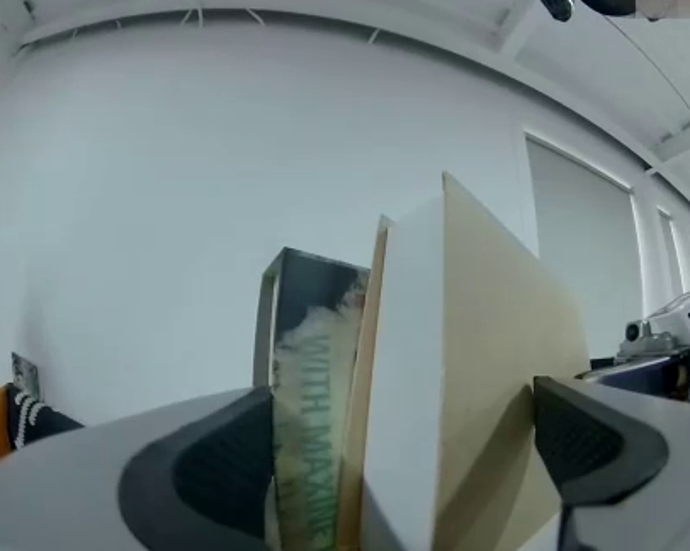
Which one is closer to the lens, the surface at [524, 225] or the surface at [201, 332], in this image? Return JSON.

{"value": "surface at [201, 332]"}

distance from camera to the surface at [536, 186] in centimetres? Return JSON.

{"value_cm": 122.6}

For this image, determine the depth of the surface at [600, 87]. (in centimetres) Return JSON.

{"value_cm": 90.7}

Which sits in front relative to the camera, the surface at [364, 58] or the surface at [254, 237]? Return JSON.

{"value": "surface at [254, 237]"}

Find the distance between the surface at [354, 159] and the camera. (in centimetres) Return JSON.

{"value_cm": 100.5}

